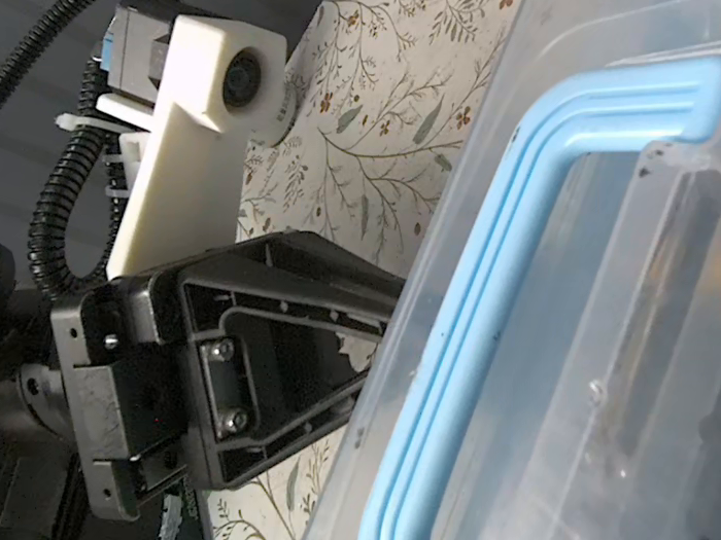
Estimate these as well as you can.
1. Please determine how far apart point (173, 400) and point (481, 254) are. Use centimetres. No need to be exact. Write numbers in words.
Ten centimetres.
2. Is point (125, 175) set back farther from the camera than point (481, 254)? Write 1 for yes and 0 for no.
1
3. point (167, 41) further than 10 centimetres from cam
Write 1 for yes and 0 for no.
1
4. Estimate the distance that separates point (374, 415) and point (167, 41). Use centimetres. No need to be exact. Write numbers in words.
Thirteen centimetres.
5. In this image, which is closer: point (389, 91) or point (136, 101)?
Point (136, 101).
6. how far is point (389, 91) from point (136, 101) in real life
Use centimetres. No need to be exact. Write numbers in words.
Twenty-eight centimetres.
